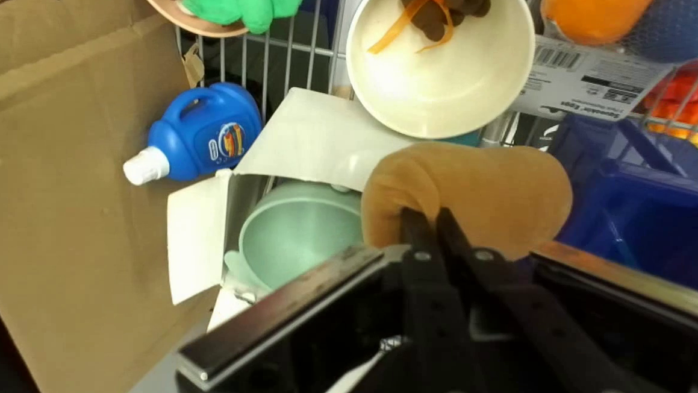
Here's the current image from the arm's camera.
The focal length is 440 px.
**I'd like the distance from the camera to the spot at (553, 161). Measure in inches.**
The depth is 7.8 in.

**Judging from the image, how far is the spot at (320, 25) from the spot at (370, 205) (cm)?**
24.4 cm or so.

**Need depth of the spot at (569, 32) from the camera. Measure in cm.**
It's 28.7 cm away.

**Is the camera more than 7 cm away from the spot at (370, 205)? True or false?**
true

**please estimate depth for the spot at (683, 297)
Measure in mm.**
About 107 mm from the camera.

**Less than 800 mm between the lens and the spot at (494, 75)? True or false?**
true

